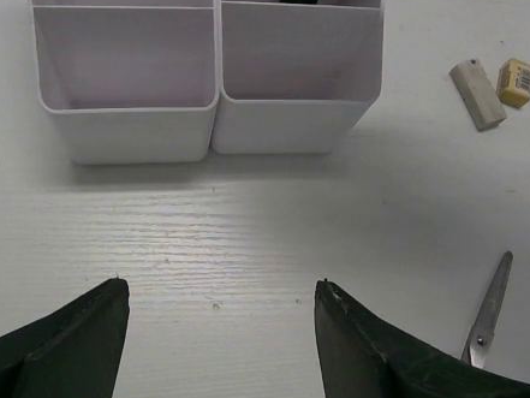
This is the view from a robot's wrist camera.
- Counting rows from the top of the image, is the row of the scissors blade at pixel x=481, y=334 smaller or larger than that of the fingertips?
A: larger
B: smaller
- A
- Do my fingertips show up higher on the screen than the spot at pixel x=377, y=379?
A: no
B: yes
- B
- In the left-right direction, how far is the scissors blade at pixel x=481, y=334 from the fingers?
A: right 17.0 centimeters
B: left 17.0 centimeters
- A
